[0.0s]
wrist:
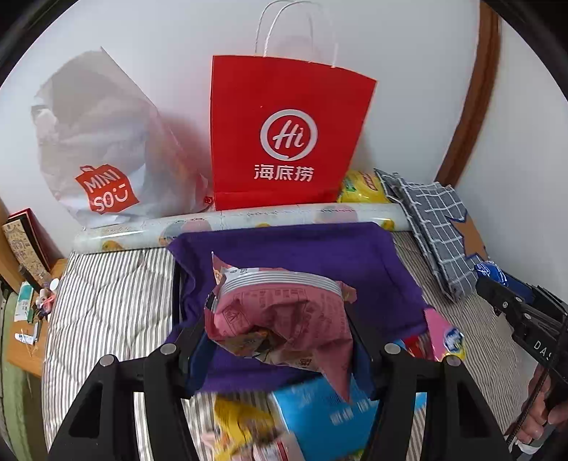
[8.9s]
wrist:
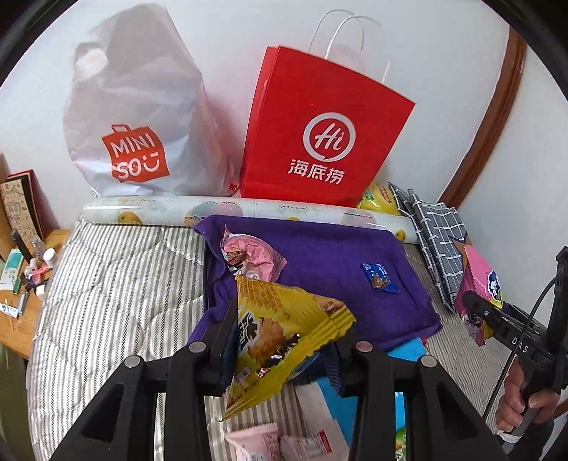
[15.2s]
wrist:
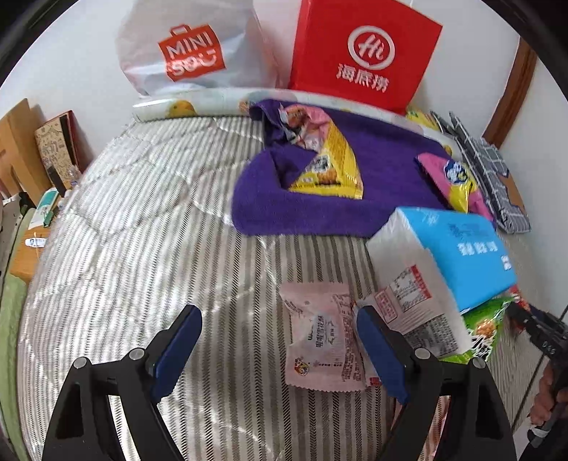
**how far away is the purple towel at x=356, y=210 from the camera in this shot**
Depth: 16.9 cm.

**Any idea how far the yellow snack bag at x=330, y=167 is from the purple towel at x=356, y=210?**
Straight line: 4.4 cm.

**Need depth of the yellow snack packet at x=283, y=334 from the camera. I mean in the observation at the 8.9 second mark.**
Its depth is about 7.3 cm.

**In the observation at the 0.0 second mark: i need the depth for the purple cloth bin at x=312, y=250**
Looks like 35.2 cm.

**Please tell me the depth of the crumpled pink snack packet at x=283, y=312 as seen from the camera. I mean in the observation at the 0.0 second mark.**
8.1 cm or so.

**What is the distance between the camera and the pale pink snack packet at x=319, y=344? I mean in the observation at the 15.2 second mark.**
Looks like 11.3 cm.

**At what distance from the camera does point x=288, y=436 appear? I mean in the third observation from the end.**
Around 12.3 cm.

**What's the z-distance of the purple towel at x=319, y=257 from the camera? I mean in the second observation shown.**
About 34.0 cm from the camera.

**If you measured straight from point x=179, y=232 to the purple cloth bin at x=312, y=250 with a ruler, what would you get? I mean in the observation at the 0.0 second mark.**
My estimate is 20.6 cm.

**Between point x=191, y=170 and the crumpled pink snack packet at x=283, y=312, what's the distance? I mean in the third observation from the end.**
Estimated: 33.8 cm.

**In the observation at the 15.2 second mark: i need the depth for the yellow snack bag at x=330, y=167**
It's 18.2 cm away.

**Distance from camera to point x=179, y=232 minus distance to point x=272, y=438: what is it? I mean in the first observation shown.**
By about 16.7 cm.

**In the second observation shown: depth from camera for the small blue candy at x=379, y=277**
32.6 cm or so.

